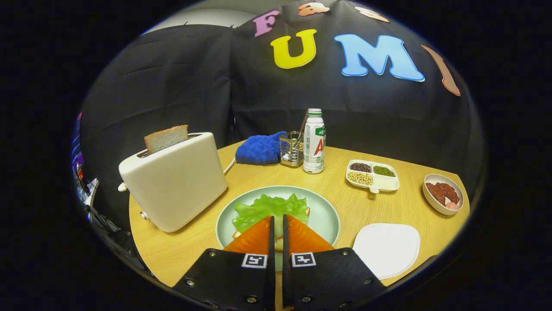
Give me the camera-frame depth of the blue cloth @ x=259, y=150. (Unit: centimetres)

I'd say 51.0cm.

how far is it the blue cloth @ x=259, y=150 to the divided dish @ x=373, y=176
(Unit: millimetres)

Straight line: 394mm.

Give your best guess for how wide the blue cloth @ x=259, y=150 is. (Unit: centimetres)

16.9cm

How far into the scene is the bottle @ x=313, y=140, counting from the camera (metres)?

About 0.375m from the camera.

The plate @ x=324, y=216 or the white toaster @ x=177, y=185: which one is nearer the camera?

Pretty sure it's the white toaster.

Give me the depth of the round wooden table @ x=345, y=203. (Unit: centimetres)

Somewhere near 28.5cm.

